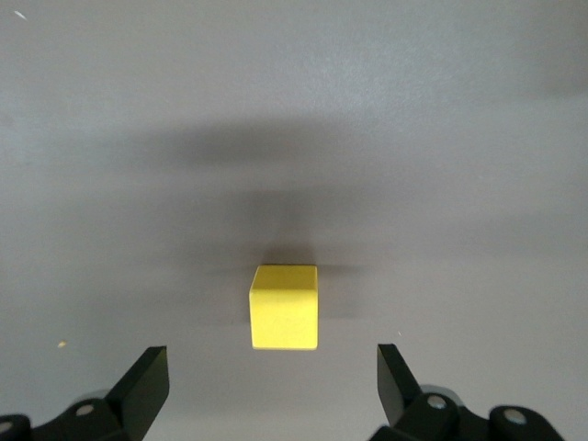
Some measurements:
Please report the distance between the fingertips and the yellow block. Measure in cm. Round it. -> 10
